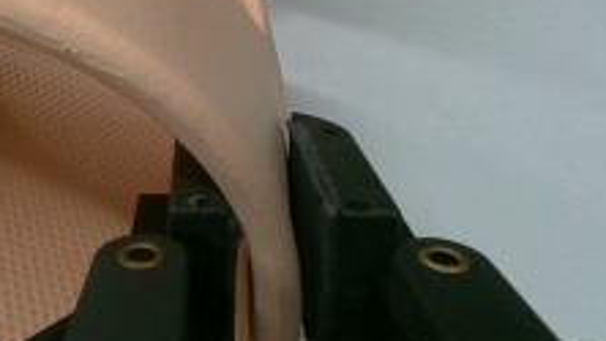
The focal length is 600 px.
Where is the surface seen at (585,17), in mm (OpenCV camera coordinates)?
(114, -64, 262)

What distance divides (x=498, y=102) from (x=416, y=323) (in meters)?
0.17

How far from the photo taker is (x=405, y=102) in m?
0.22

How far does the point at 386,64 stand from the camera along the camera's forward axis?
0.24 m

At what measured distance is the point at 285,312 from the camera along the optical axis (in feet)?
0.28

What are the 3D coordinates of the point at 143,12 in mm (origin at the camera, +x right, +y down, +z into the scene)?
(-22, -21, 77)

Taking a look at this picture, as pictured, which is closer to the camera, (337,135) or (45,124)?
(337,135)

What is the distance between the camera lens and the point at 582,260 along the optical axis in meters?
0.18

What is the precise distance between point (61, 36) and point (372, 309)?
0.05 meters

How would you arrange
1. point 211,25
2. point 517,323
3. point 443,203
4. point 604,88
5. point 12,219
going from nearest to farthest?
point 517,323 → point 211,25 → point 12,219 → point 443,203 → point 604,88

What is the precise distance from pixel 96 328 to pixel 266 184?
0.03m

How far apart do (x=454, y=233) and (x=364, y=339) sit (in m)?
0.11

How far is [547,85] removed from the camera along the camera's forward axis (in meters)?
0.23

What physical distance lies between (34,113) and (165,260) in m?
0.12

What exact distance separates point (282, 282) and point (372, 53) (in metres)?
0.17

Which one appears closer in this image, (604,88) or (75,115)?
(75,115)

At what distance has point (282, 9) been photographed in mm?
259

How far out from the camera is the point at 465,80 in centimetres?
23.2

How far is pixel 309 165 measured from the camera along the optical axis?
0.09 metres

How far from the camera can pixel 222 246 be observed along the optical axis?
0.08 m

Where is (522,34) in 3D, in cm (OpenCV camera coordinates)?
(8.7, -5.6, 25.3)

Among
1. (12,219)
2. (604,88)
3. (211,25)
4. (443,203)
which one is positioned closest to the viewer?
(211,25)

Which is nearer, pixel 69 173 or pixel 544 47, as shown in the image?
pixel 69 173
